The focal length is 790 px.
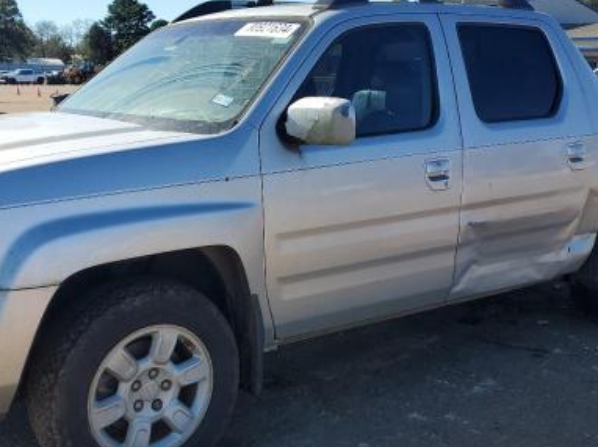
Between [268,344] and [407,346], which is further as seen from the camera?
[407,346]

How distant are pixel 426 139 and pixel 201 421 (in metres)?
1.67

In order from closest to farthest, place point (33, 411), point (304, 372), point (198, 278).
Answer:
point (33, 411)
point (198, 278)
point (304, 372)

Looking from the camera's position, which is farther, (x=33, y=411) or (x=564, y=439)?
(x=564, y=439)

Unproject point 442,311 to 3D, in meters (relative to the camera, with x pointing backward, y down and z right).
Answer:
(-5.43, 0.60, 0.96)

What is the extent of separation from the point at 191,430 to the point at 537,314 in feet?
10.0

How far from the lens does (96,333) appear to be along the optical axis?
2.82 meters

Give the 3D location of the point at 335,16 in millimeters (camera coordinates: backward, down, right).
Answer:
(-3642, -955, 168)

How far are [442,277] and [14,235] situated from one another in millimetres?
2167

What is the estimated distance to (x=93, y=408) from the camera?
9.51ft

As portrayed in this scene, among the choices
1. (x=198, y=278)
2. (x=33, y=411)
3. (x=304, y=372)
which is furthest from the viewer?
(x=304, y=372)

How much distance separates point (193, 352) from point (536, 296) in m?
3.49

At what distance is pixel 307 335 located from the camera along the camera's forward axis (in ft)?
11.8

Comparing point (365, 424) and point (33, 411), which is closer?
point (33, 411)

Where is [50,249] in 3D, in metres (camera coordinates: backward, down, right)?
(-2.66, 0.09, -0.85)

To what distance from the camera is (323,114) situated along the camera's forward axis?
3098 millimetres

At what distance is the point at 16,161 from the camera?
2749 mm

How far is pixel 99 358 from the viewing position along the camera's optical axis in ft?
9.35

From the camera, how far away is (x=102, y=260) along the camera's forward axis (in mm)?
2790

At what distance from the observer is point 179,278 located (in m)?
3.35

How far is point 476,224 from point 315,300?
3.34 ft

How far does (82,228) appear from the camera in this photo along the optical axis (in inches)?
108

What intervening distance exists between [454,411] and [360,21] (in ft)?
6.29
